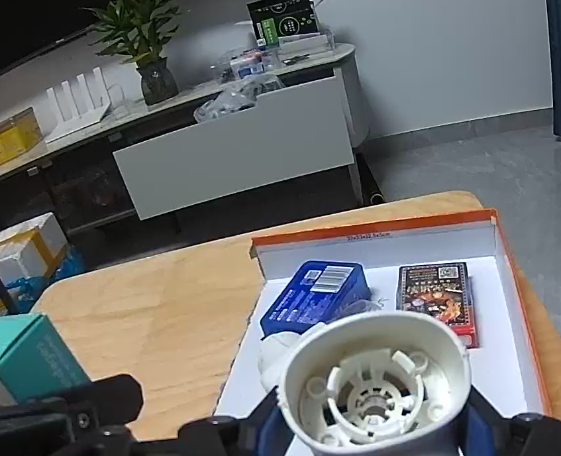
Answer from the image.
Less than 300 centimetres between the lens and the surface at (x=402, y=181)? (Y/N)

Y

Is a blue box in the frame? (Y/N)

Y

